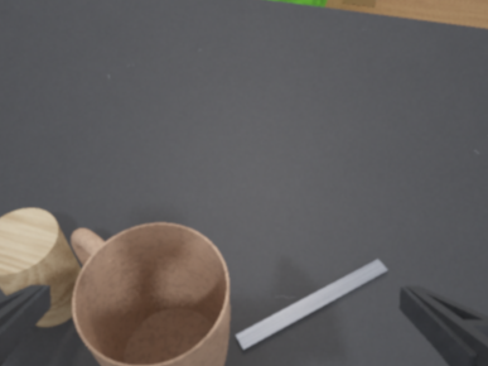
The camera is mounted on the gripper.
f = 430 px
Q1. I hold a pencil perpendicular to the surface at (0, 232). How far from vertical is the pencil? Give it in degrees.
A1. 0°.

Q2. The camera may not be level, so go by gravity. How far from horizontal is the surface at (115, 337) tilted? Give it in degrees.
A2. 84°.

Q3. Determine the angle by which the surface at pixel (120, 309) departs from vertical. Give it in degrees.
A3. 4°.

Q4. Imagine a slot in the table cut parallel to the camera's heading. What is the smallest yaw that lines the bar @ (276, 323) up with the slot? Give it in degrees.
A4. 60°.

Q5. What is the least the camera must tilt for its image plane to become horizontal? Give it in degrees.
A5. 41°.

